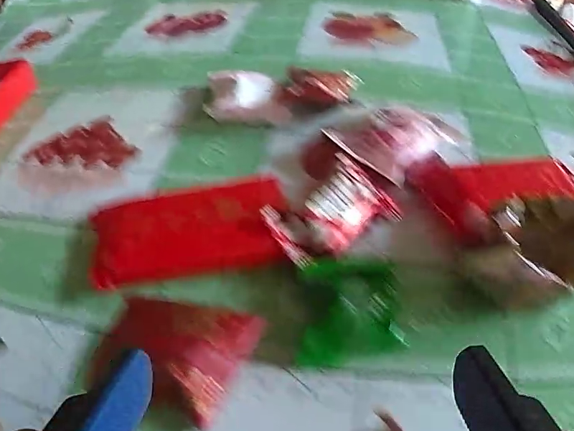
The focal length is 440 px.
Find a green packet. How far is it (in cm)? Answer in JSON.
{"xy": [352, 312], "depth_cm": 17.3}
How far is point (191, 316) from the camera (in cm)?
17.5
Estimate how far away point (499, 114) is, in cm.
29.6
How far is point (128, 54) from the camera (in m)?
0.367
